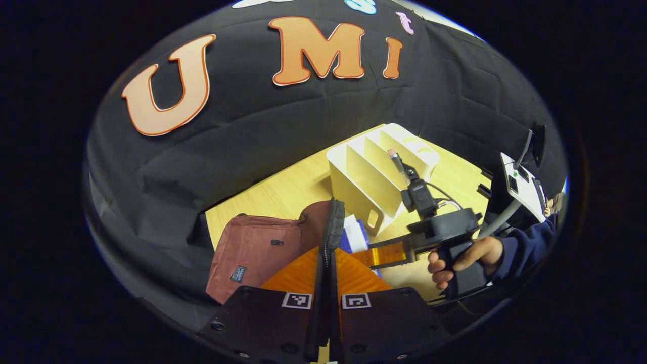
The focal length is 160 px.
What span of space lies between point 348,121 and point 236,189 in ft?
1.916

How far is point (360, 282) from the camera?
8.2 cm

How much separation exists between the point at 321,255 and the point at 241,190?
59.7 centimetres

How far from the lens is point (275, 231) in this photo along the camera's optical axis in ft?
1.315

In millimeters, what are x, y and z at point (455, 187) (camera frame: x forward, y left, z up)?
(497, -540, -11)

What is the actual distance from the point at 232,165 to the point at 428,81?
132.2 centimetres

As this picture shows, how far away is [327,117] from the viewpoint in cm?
58.5

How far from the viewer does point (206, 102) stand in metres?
0.285

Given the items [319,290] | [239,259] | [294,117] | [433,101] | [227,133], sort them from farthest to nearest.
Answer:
1. [433,101]
2. [294,117]
3. [227,133]
4. [239,259]
5. [319,290]

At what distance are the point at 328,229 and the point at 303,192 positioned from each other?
0.451 m

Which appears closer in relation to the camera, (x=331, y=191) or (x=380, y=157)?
(x=380, y=157)

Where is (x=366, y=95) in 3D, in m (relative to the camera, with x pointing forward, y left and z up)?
(0.603, -0.196, 0.460)

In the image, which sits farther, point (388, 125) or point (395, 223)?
point (388, 125)

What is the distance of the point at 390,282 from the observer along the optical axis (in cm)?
33.5

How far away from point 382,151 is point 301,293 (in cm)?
49.1

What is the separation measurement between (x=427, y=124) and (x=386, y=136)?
2.952 ft

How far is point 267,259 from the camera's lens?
0.345 meters

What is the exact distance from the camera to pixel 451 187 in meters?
0.502

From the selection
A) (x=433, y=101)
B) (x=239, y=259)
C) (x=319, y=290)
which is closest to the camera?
(x=319, y=290)

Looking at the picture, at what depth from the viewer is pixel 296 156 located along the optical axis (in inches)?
26.39

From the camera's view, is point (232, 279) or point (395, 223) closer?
point (232, 279)

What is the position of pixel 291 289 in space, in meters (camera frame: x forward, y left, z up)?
(0.074, 0.018, -0.068)

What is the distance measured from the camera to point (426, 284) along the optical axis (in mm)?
302
